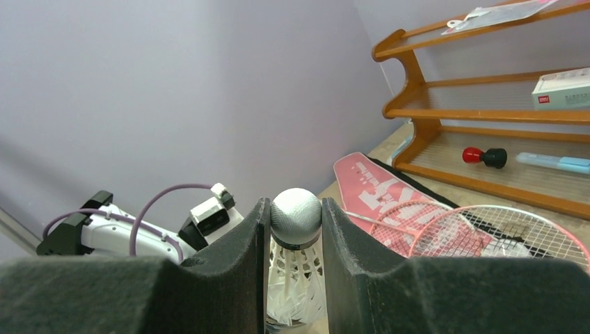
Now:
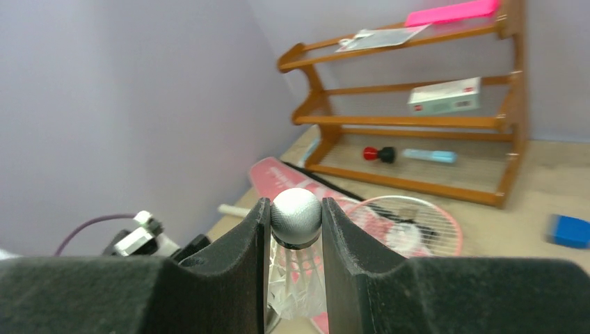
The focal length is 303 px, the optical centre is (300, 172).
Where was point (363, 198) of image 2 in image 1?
[457, 205]
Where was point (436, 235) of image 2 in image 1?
hidden
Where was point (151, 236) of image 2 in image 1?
[221, 207]
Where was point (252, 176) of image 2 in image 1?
[335, 170]
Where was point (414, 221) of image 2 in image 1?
[522, 240]
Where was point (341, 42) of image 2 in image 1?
[448, 24]
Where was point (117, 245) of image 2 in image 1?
[191, 211]
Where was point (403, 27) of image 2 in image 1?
[530, 0]
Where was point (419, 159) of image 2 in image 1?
[539, 166]
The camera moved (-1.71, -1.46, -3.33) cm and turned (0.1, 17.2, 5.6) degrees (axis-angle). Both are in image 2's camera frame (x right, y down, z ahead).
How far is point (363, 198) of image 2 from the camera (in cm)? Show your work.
Match in image 1: (457, 205)
Lens distortion: small
Corrected for the turn = (457, 205) rotated by (-0.1, -17.2, -5.6) degrees = (357, 192)
Disparity in x = 357 − 363 = -6 px, too small to triangulate
Depth by eye ≈ 69.2 cm
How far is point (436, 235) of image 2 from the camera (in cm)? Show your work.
Match in image 1: hidden, so can't triangulate
Depth by eye ≈ 54.4 cm
